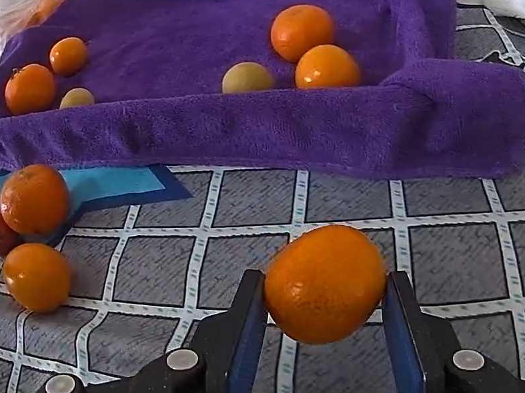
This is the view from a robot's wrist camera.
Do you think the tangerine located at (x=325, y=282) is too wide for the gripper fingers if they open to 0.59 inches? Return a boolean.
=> True
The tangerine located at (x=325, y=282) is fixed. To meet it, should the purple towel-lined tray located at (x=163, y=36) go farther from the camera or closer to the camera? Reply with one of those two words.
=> Closer.
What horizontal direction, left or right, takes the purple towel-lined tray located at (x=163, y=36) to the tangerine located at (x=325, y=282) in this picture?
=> Right.
